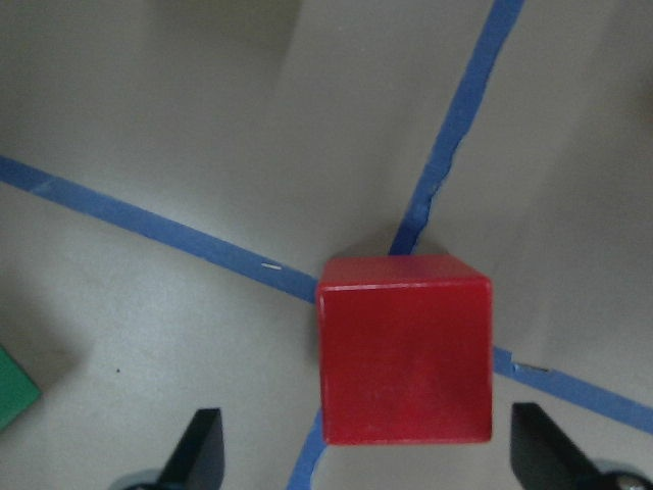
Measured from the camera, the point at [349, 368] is 137 mm away.
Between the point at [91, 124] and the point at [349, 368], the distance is 133 mm.
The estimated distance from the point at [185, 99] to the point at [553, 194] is 141 mm.
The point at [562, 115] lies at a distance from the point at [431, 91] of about 48 mm.
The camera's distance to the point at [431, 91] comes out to 171 mm.
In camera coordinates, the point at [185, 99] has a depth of 176 mm.
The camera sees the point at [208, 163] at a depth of 178 mm.
